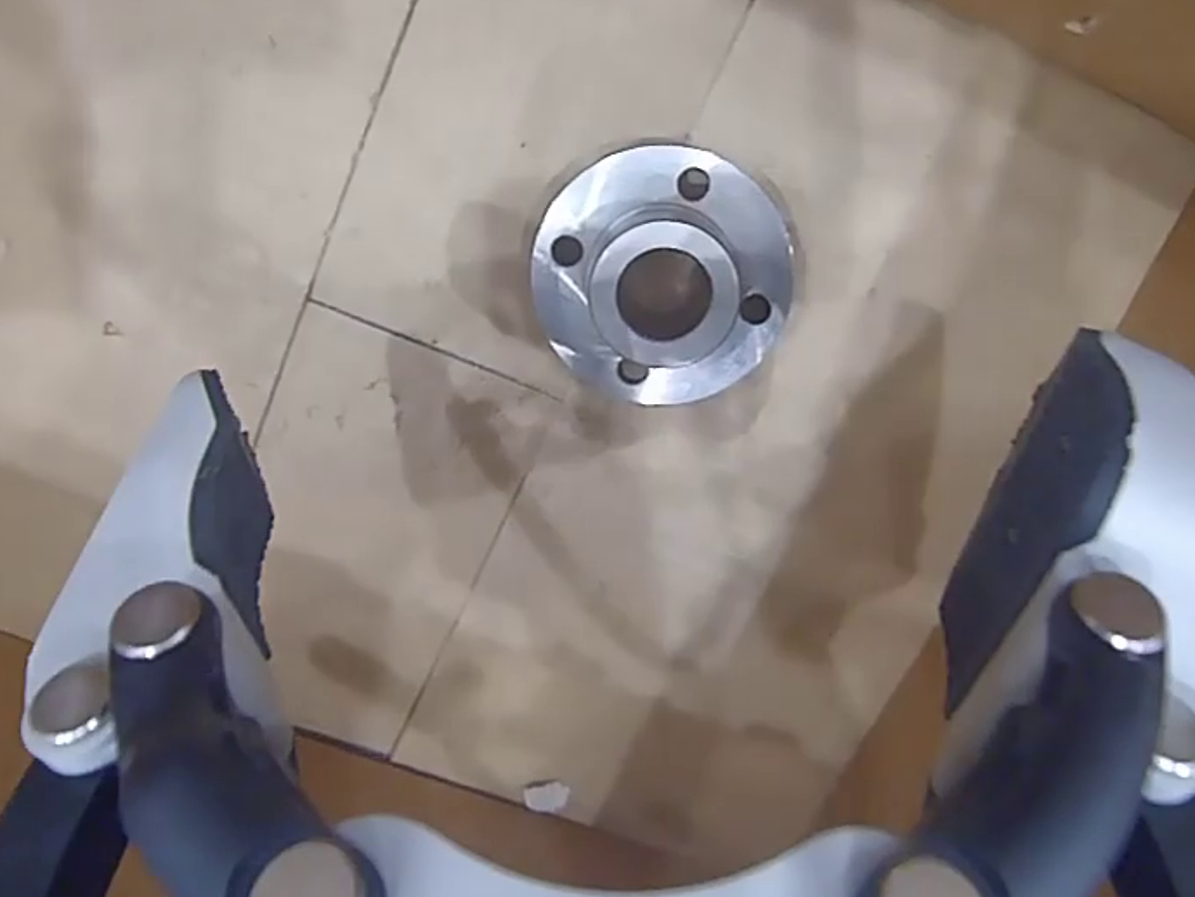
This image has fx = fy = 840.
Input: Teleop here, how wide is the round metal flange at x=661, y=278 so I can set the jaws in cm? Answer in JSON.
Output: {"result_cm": 5.3}
